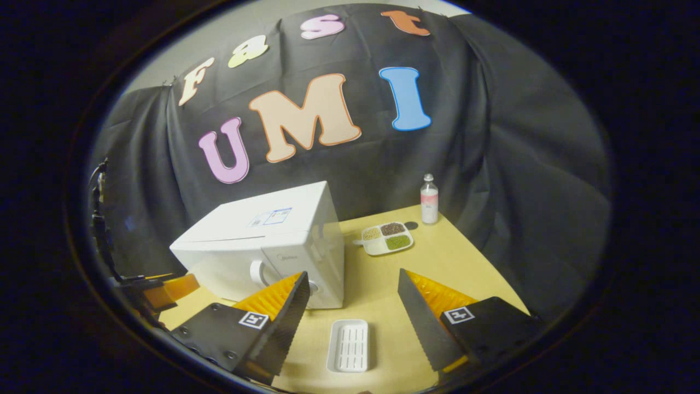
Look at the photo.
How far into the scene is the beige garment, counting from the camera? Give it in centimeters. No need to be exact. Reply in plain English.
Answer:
I can't find the beige garment in this picture.
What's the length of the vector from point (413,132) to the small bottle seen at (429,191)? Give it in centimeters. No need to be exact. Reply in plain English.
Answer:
The real-world distance between point (413,132) and the small bottle seen at (429,191) is approximately 26 centimetres.
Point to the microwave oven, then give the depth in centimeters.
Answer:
(268,241), 25 centimetres
